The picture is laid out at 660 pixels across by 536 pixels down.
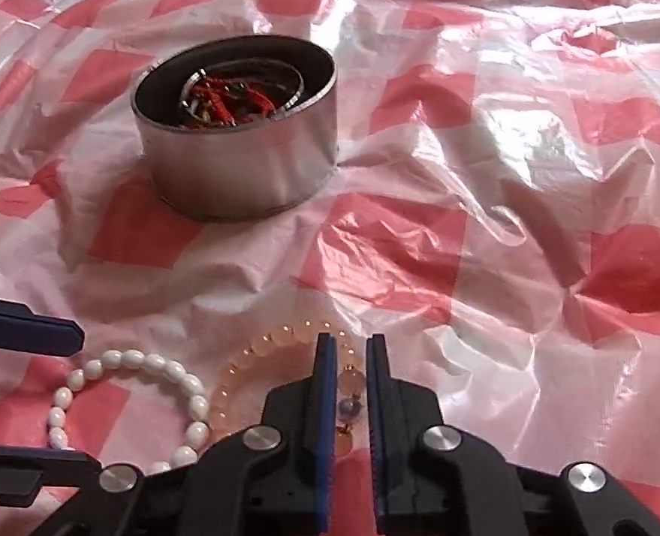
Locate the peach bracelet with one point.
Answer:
(267, 356)

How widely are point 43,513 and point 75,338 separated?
0.070 meters

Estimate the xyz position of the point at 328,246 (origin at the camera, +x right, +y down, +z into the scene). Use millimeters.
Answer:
(-1, -8, 175)

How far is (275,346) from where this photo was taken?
0.159 meters

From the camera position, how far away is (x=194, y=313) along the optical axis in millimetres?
175

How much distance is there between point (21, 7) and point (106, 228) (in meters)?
0.364

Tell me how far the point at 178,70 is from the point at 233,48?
3.4cm

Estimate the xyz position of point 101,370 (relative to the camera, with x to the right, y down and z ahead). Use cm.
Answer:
(-9.3, 4.3, 17.0)

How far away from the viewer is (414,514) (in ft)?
0.224

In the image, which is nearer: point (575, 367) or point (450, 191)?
point (575, 367)

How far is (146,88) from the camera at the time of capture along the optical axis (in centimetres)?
20.3

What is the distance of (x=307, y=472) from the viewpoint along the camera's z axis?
7.7cm

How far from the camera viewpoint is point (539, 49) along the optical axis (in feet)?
0.869

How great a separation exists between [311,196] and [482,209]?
0.074m

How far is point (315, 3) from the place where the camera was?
295 mm

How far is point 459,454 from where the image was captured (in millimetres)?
75

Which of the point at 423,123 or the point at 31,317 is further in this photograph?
the point at 423,123

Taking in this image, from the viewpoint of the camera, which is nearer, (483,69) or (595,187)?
(595,187)

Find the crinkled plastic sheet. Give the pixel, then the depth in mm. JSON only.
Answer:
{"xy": [611, 200], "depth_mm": 168}
